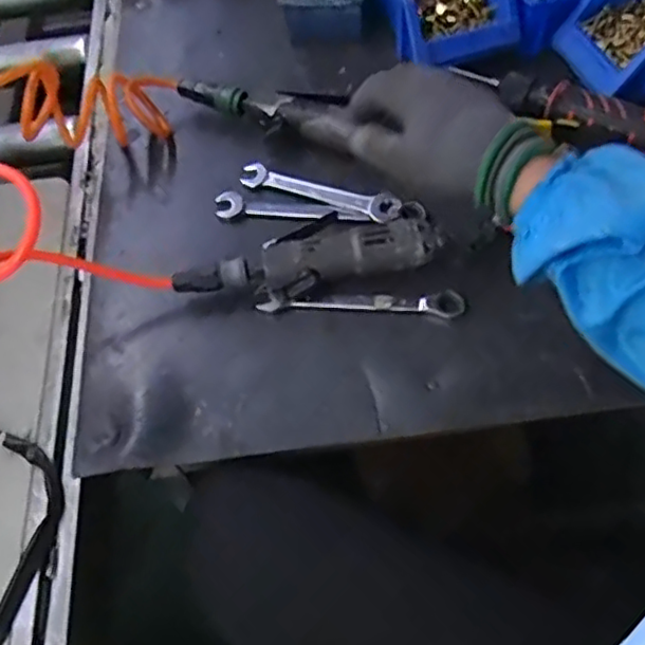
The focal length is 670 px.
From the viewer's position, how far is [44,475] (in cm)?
51.8

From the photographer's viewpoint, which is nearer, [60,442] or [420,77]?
[420,77]

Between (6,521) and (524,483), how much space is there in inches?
30.42

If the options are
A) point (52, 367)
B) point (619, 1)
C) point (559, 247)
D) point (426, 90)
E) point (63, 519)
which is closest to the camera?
point (559, 247)

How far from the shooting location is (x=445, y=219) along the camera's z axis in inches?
22.09

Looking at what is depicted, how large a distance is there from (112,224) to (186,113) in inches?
6.39

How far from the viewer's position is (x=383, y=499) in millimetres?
1111

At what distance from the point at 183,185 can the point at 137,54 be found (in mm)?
227

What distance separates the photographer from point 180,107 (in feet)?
2.39

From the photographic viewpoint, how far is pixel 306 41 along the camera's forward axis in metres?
0.76

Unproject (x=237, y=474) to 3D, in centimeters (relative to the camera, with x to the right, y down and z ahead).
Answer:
(-7.0, 12.5, 55.1)

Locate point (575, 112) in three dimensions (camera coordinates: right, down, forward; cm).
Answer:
(23.4, -19.4, 61.8)

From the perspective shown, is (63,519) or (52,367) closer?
(63,519)

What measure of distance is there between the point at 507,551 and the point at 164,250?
0.76m

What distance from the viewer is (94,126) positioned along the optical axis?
717 millimetres

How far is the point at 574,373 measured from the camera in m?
0.51

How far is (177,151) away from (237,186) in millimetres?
91

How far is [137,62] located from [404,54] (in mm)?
307

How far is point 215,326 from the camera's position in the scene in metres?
0.57

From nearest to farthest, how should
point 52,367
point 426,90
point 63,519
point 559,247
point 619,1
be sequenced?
point 559,247, point 426,90, point 63,519, point 52,367, point 619,1

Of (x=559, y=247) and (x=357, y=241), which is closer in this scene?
(x=559, y=247)

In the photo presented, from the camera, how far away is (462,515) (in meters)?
1.08

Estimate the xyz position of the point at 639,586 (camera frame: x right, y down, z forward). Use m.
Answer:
(0.467, 0.389, 0.985)
